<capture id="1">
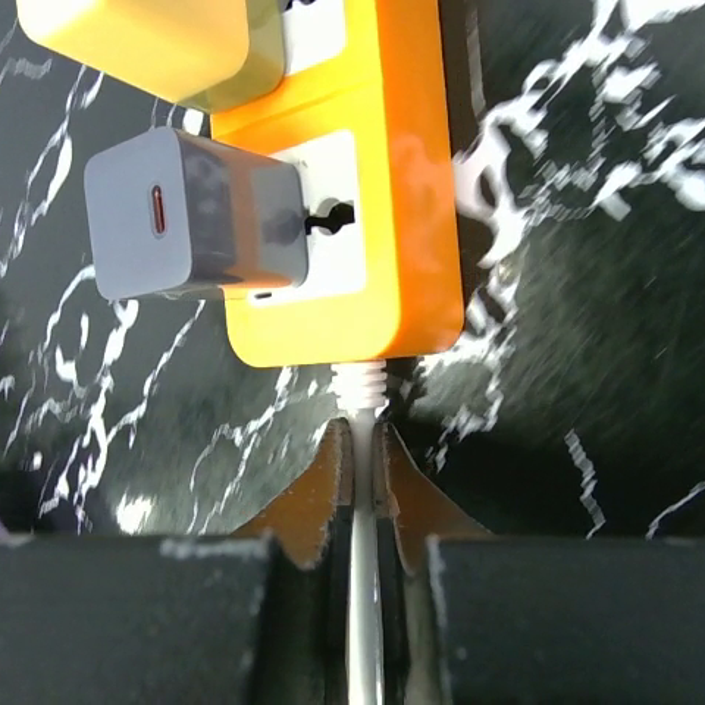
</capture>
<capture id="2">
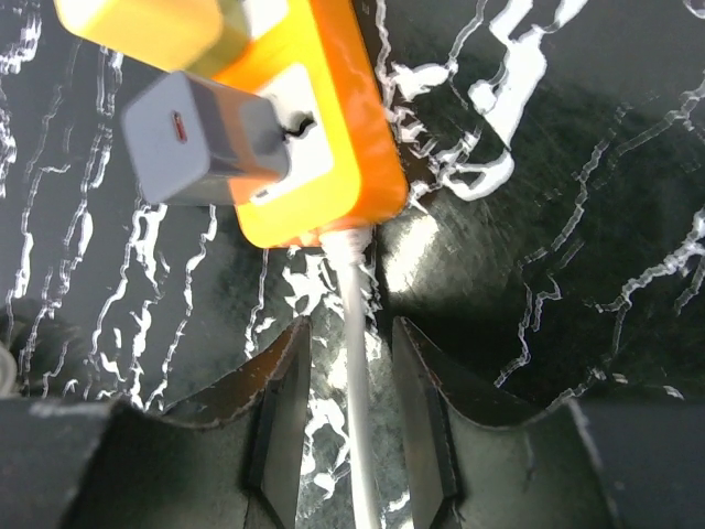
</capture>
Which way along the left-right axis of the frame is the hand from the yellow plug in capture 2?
right
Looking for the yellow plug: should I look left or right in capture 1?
left
